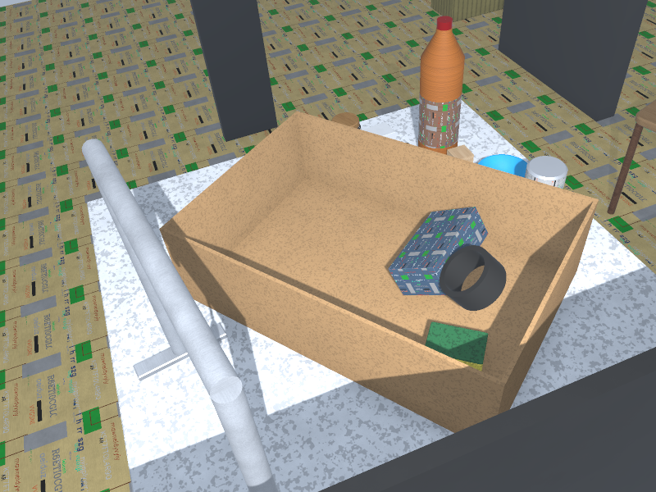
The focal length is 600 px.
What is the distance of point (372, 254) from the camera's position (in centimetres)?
115.2

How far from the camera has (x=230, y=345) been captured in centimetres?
103.0

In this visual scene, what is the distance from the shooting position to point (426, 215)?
119.9 centimetres

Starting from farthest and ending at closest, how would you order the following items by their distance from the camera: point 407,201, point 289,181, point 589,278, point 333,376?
point 289,181
point 407,201
point 589,278
point 333,376

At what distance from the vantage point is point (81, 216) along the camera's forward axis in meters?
2.733

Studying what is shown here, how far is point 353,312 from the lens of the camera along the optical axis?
3.464ft

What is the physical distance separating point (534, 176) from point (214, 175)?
69.6cm

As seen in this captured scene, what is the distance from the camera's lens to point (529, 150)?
2804 millimetres

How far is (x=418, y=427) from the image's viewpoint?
893mm

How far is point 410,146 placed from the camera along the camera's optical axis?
1109 millimetres

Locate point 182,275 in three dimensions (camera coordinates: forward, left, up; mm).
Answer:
(1070, 260, -52)

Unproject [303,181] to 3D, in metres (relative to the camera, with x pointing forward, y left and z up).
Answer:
(1.329, 0.054, 0.143)

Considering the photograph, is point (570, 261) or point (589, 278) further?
point (589, 278)

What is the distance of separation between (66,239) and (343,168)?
1816 mm

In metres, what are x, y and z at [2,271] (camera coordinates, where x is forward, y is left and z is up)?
(2.518, 1.370, -0.105)

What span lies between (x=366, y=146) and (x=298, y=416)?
0.534 meters

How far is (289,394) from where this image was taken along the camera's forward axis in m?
0.951

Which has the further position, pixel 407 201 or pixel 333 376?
pixel 407 201

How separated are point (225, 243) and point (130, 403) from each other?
0.349 metres

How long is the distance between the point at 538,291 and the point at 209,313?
587mm

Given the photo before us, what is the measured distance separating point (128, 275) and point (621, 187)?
1.970 meters

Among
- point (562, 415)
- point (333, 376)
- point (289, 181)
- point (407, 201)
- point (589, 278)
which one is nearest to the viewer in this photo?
point (562, 415)

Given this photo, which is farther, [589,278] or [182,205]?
[182,205]
